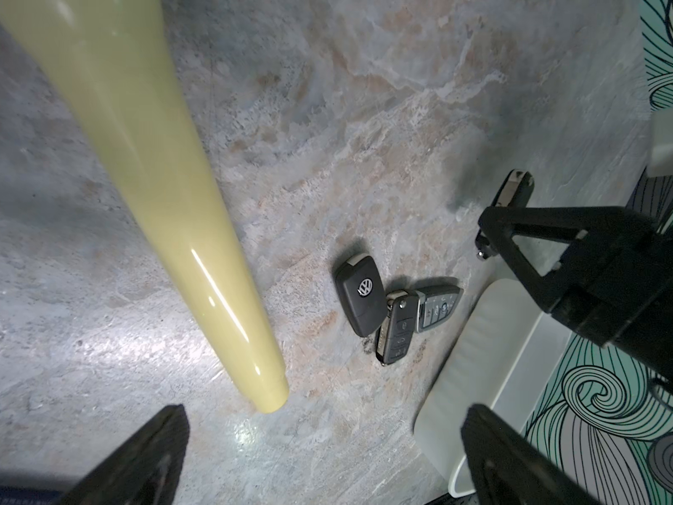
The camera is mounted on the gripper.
Question: So is the silver-faced fob seen at (437, 306) closer to the fingertips, or the Volkswagen badge seen at (366, 287)?
Answer: The Volkswagen badge

Question: Measure the gap from the fingertips to the black flip key seen at (398, 332).
Answer: Approx. 15.8 centimeters

